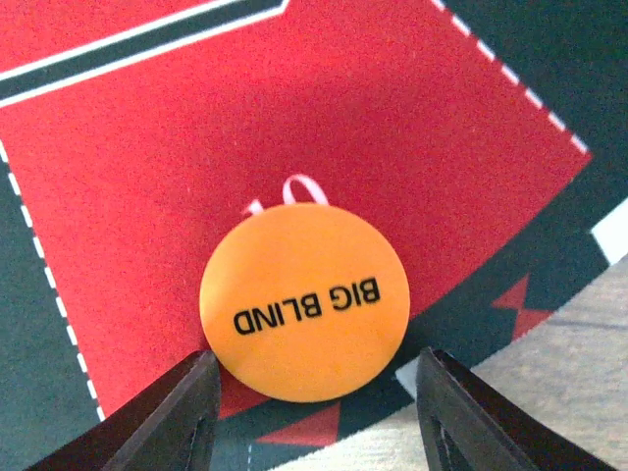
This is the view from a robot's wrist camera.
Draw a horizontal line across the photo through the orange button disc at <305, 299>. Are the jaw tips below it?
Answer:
yes
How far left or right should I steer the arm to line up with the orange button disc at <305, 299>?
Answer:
3mm to the left
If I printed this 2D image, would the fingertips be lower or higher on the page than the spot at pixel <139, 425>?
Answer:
higher
